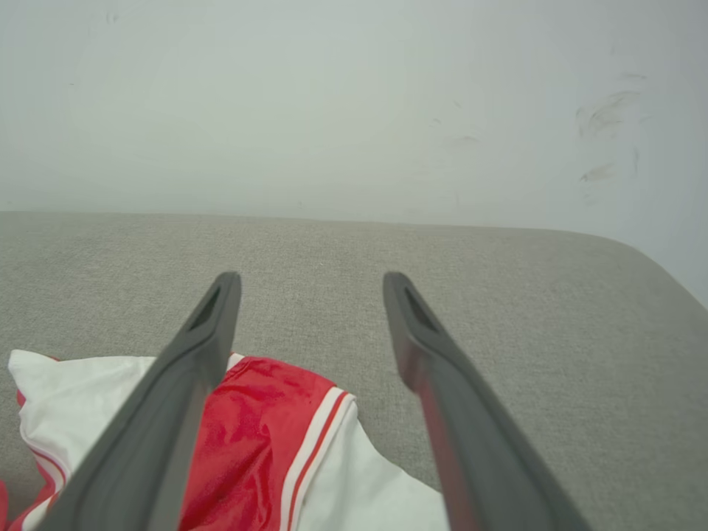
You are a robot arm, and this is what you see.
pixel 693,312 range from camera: 37.2 centimeters
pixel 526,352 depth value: 30.7 centimeters
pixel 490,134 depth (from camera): 56.9 centimeters
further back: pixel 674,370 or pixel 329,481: pixel 674,370
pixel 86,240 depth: 41.2 centimeters
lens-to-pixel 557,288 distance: 37.9 centimeters
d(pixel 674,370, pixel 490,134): 38.9 centimeters
